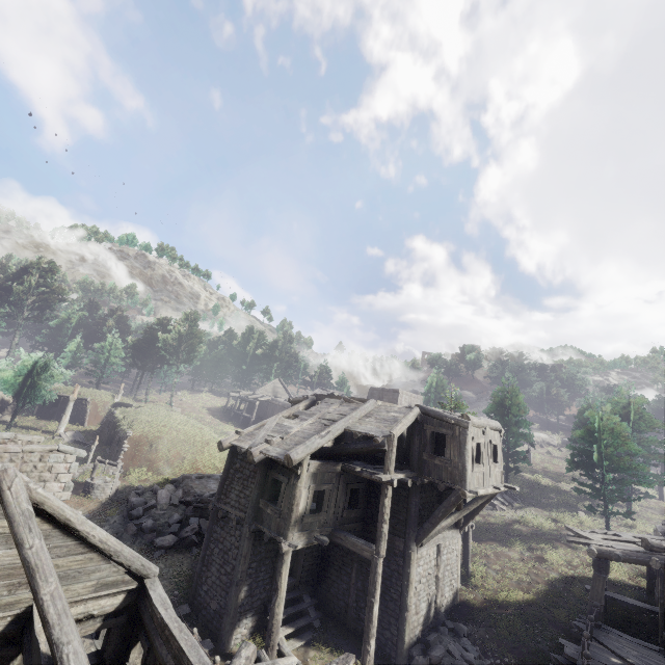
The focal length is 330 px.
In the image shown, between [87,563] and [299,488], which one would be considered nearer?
[87,563]

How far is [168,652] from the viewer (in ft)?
26.8

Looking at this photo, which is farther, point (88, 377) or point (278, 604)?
point (88, 377)

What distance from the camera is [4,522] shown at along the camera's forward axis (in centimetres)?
802

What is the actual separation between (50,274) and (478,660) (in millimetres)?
63039

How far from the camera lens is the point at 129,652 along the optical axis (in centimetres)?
966

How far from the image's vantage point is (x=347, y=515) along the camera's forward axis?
593 inches

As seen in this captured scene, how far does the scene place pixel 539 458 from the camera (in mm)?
51781

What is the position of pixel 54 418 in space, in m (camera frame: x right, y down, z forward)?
(-29.15, 8.99, 34.88)

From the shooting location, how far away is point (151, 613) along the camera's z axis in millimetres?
9234

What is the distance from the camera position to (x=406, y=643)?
43.4 ft

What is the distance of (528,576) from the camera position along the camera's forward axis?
1867 centimetres

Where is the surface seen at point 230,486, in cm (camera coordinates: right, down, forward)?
(-483, 728, 1570)

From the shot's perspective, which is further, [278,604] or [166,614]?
[278,604]

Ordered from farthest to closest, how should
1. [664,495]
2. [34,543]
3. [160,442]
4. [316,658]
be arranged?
1. [664,495]
2. [160,442]
3. [316,658]
4. [34,543]

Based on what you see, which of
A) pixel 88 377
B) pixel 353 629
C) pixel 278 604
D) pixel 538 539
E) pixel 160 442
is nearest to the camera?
pixel 278 604

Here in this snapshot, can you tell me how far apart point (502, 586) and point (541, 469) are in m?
33.7

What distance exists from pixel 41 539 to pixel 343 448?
10372 millimetres

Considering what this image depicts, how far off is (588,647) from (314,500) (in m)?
13.3

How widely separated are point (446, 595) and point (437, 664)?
11.3 ft

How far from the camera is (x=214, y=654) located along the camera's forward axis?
1265cm

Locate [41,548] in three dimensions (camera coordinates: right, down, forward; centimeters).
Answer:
(-642, 475, 732)

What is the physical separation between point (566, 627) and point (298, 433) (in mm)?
14795
